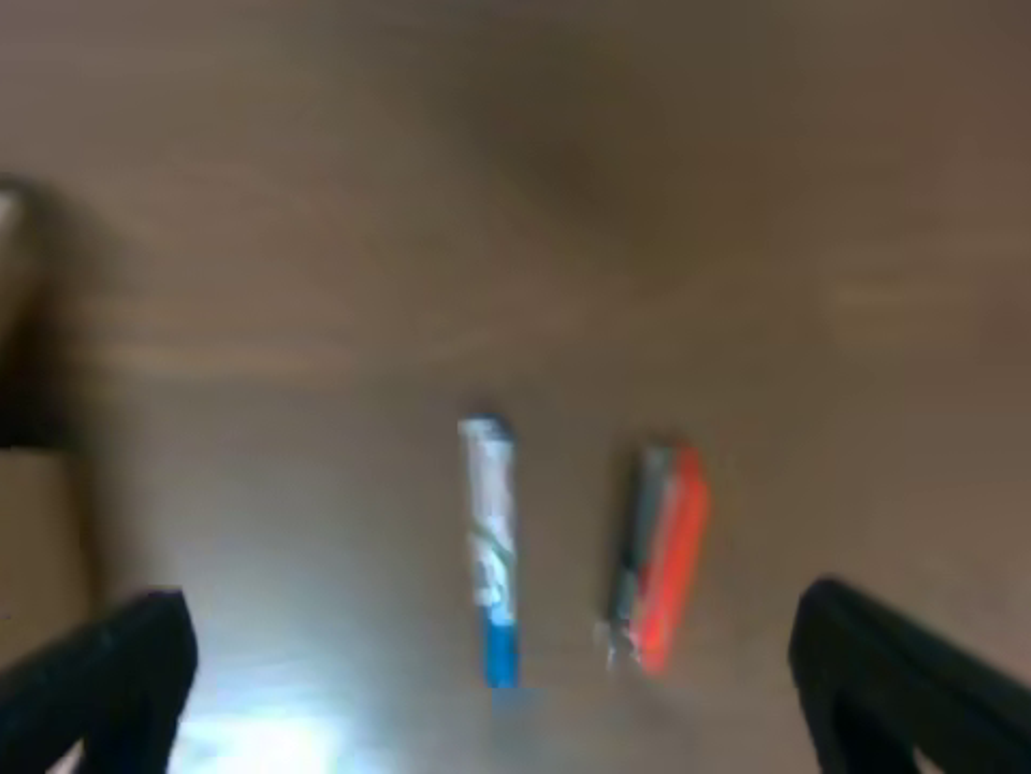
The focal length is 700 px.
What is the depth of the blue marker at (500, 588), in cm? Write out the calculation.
True size: about 14.4 cm
Edge pixels: (484, 412), (510, 686)
Size in the image = sqrt((510 - 484)^2 + (686 - 412)^2) = 275 px
Distance from the camera = focal length * true size / size in the image = 700 * 14.4 / 275 = 36.7 cm
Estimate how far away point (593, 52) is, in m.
0.40
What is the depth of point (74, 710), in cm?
7.0
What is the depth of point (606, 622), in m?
0.37
